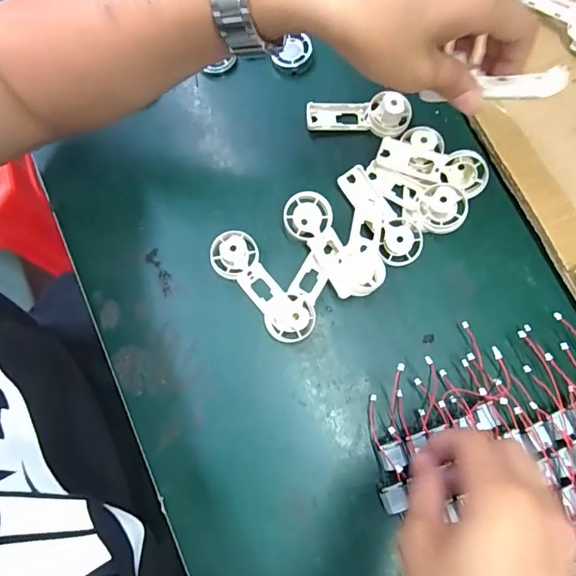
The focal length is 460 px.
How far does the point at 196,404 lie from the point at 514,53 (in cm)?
33.2

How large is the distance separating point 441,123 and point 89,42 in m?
0.304

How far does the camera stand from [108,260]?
39.6 cm

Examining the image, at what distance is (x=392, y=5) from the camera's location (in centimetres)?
23.7

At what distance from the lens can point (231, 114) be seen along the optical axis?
1.402 feet

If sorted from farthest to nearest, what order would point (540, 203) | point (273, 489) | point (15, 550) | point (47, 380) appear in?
point (540, 203), point (273, 489), point (47, 380), point (15, 550)

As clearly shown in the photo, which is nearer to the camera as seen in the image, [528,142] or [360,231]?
[360,231]

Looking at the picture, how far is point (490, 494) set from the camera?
216 mm

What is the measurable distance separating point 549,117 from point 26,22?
1.378 feet

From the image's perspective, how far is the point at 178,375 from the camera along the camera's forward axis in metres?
0.374

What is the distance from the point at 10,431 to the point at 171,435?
131 millimetres

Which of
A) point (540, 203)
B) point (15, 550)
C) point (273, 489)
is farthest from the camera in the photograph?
point (540, 203)

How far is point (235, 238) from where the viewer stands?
0.372 m

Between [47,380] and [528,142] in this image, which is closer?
[47,380]

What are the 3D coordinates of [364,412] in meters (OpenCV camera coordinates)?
(0.061, 0.100, 0.369)

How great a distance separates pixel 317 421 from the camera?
367mm

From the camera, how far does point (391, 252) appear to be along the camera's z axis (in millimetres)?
386

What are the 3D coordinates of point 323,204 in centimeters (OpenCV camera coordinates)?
(3.0, -7.0, 38.7)

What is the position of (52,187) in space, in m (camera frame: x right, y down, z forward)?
(-0.208, -0.089, 0.406)

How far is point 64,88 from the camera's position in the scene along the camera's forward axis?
0.304 m

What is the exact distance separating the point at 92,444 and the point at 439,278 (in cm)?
30.1

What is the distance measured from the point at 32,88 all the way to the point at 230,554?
358 mm
